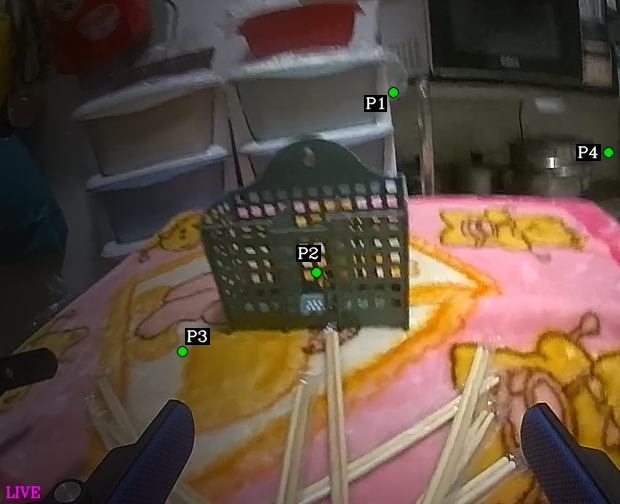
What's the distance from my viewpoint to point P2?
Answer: 34.2 cm
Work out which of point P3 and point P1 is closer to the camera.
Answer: Point P3
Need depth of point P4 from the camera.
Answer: 132.4 cm
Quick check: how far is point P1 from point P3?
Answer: 74.2 cm
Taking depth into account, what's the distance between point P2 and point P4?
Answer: 164.0 cm
